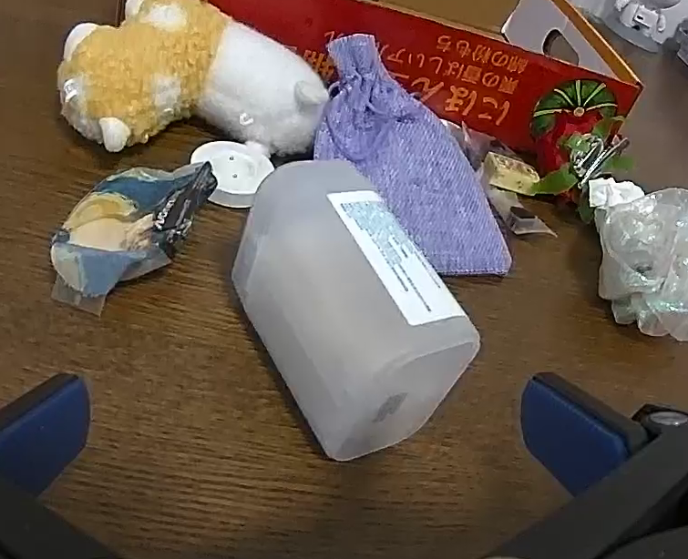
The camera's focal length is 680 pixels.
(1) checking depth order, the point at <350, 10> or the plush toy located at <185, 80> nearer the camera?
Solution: plush toy located at <185, 80>
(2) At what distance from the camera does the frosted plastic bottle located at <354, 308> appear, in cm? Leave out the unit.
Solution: 19.6
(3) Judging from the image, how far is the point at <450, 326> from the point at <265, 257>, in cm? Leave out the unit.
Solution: 6.7
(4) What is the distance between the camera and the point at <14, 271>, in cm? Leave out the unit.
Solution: 23.7
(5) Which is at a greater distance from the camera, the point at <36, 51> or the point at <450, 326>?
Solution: point at <36, 51>
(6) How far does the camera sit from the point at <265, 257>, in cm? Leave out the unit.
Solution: 22.4
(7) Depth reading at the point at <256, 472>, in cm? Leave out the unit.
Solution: 21.2
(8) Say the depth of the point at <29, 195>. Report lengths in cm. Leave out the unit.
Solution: 26.8
